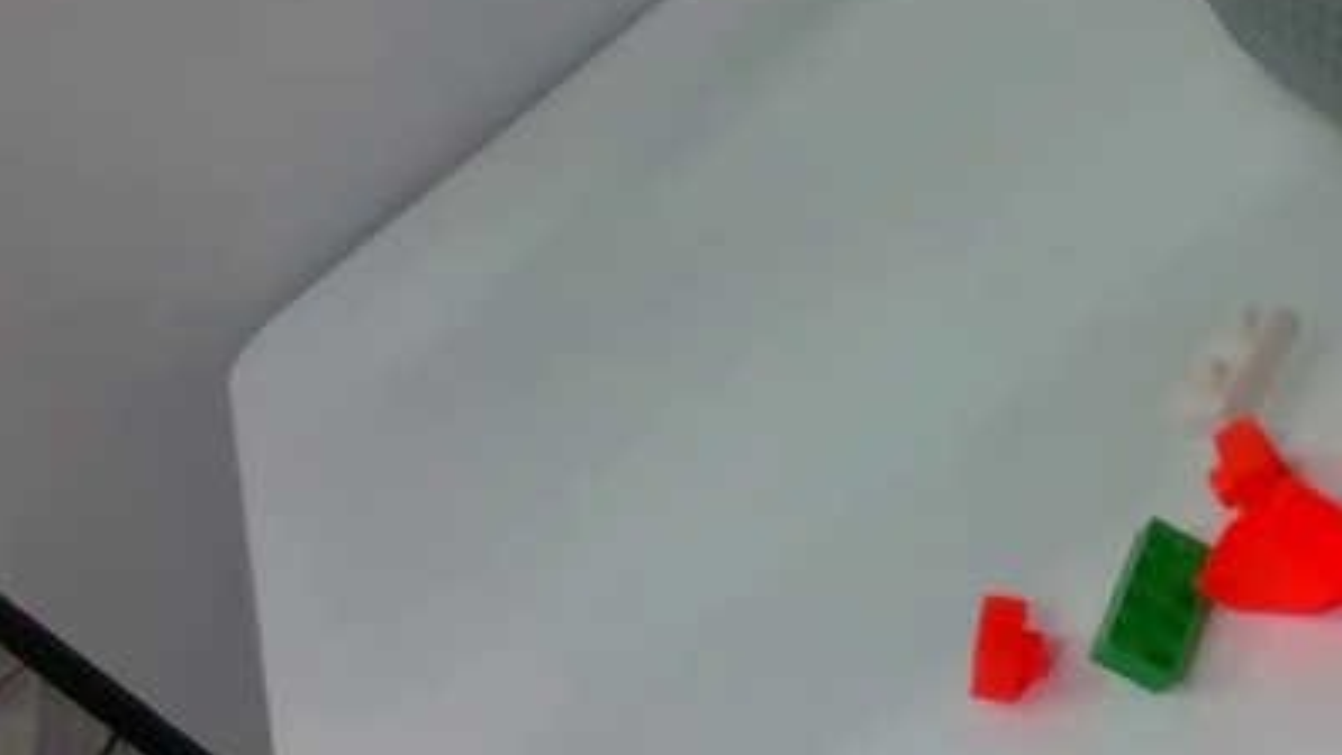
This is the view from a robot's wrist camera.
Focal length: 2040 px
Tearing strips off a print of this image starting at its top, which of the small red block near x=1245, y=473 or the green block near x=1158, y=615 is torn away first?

the small red block

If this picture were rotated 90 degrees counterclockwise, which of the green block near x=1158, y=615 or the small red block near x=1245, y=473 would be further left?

the small red block

